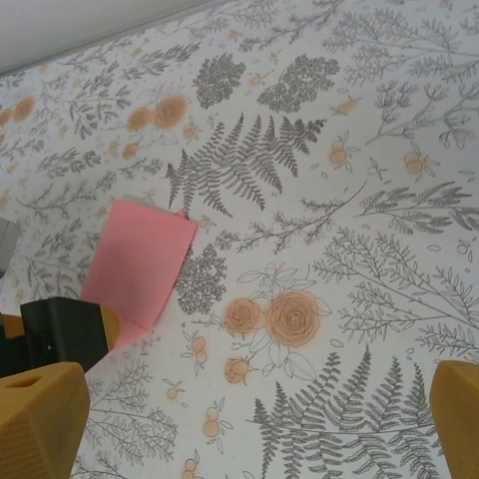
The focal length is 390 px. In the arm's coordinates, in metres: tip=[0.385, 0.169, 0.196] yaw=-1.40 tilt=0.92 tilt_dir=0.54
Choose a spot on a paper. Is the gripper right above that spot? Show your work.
Paper: pixel (140, 261)
Going straight down, the gripper lands at: (383, 387)
Error right in the image: about -0.200 m
Error up in the image: about 0.110 m
Image right, in the arm's axes = (cos(yaw), sin(yaw)) = (cos(-1.40), sin(-1.40)) = (0.170, -0.985)
Image up, in the arm's axes = (-sin(yaw), cos(yaw)) = (0.985, 0.170)
Move = error right * image right + error up * image up = -0.200 * (0.170, -0.985) + 0.110 * (0.985, 0.170) = (0.074, 0.216) m
New position = tip + move = (0.385, 0.169) + (0.074, 0.216) = (0.459, 0.385) m
Length of the move = sqrt(0.074^2 + 0.216^2) = 0.228 m
Lined up (within 0.02 m)? 0.228 >= 0.02, so no
